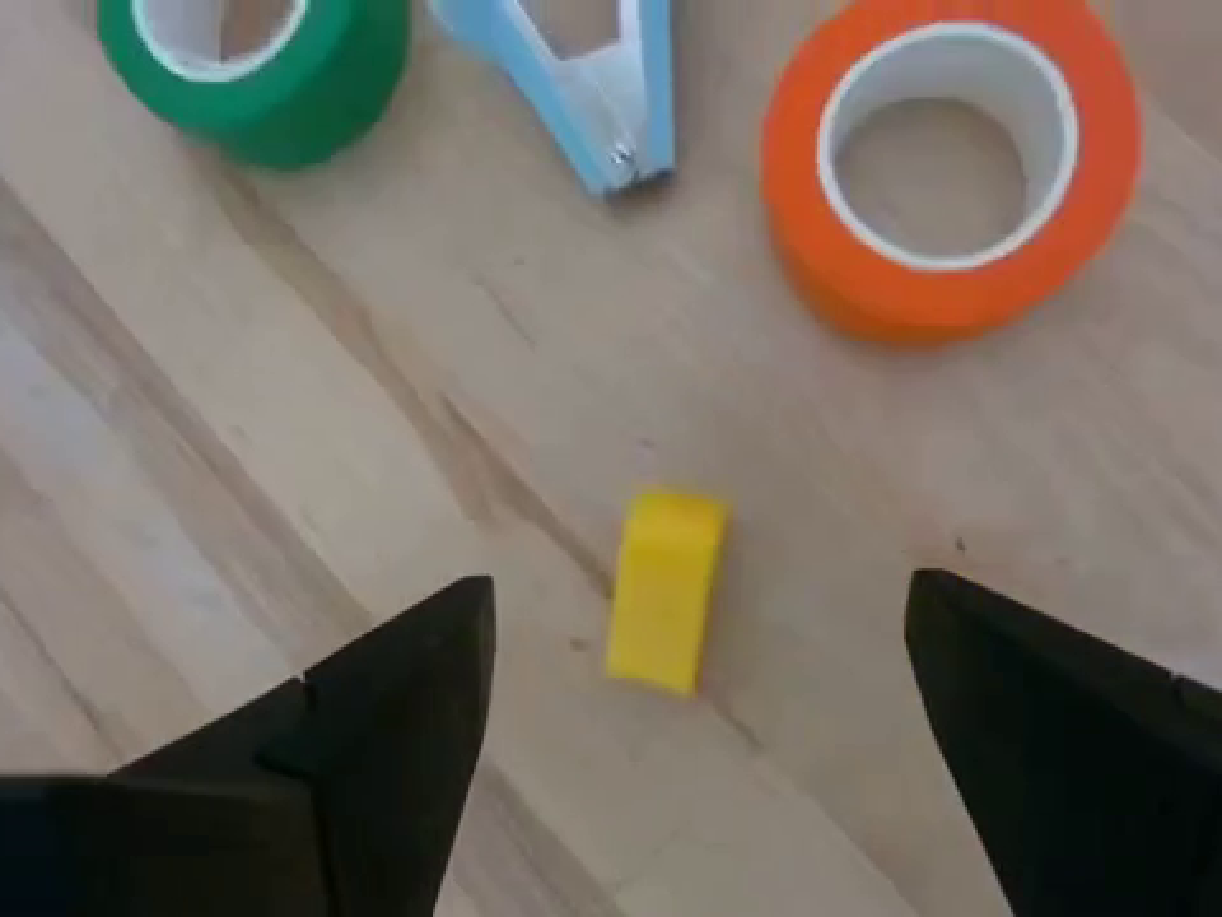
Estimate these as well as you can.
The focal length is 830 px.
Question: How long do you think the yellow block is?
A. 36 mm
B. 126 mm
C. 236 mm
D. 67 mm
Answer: A.

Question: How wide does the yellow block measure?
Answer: 17 mm

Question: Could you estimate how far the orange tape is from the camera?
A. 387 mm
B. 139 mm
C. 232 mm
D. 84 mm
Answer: B.

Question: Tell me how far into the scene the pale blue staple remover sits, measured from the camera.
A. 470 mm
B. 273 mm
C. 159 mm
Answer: C.

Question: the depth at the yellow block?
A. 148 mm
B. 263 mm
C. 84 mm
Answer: A.

